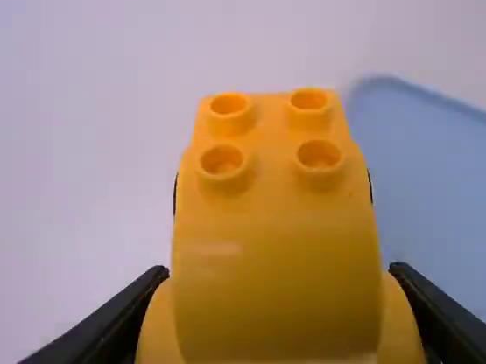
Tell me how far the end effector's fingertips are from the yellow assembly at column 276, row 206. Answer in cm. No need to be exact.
4 centimeters
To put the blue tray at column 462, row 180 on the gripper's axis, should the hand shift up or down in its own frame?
down
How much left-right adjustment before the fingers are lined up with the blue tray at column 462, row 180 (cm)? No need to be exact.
right: 14 centimeters
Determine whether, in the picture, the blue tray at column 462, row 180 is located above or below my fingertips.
above
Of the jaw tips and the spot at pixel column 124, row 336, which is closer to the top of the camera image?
the jaw tips
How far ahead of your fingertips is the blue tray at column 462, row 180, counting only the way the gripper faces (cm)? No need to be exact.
16 centimeters
